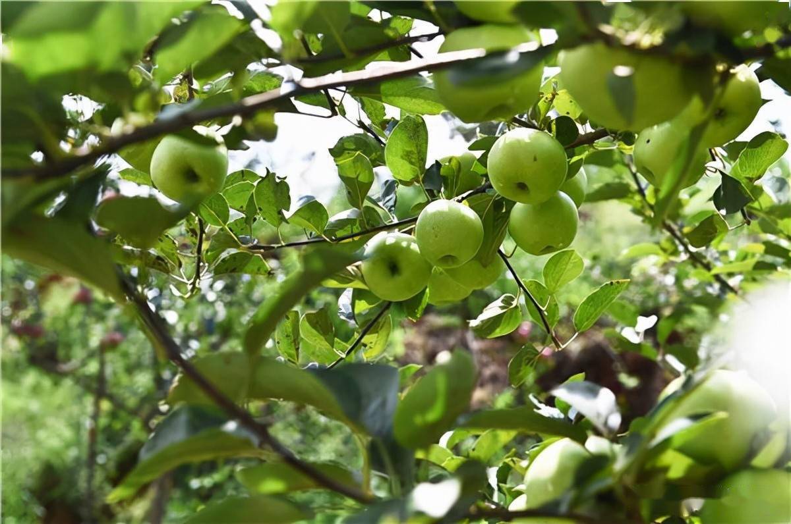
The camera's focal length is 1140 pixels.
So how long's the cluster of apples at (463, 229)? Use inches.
7.3in

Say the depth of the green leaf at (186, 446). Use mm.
550mm

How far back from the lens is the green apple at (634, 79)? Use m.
0.572m

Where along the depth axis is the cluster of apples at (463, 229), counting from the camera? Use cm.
84.0cm

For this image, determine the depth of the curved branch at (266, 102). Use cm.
54.8cm

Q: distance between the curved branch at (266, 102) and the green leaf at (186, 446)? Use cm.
17.1cm

